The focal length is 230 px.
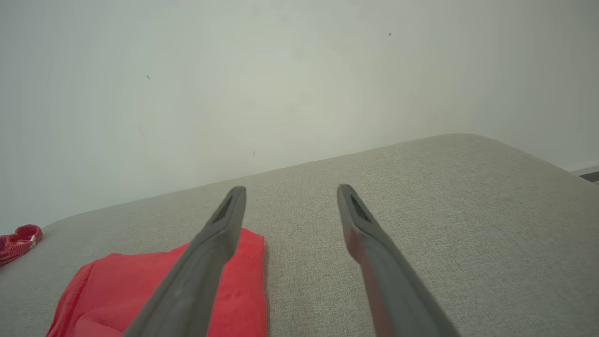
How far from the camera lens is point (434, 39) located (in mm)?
505

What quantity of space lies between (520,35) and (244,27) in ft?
2.061

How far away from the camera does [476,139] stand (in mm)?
415

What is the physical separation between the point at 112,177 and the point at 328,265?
73.1 cm

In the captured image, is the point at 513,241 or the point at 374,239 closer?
the point at 374,239

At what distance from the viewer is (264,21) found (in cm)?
49.4

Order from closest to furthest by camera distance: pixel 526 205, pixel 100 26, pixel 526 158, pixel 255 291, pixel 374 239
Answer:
pixel 374 239, pixel 255 291, pixel 526 205, pixel 526 158, pixel 100 26

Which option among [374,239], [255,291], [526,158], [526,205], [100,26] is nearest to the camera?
[374,239]

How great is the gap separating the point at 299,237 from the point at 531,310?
207 millimetres

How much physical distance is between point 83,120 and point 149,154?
184 millimetres

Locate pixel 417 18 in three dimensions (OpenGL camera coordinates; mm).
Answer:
(256, 365, -489)

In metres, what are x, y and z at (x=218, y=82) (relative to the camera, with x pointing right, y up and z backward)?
(-0.196, 0.249, -0.548)

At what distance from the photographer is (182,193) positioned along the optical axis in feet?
1.528

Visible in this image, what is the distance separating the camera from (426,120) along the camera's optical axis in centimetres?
58.4

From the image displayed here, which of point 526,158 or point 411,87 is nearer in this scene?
point 526,158

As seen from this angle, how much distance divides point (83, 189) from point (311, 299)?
32.71 inches

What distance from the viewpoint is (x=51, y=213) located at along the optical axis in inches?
28.38

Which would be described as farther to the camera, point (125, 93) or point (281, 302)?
point (125, 93)

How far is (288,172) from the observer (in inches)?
17.56

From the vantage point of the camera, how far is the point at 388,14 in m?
0.487

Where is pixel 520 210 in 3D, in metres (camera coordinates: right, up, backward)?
(0.236, -0.027, -0.237)

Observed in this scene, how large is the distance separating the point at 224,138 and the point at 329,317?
53.1 centimetres

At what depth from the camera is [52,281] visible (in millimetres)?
303
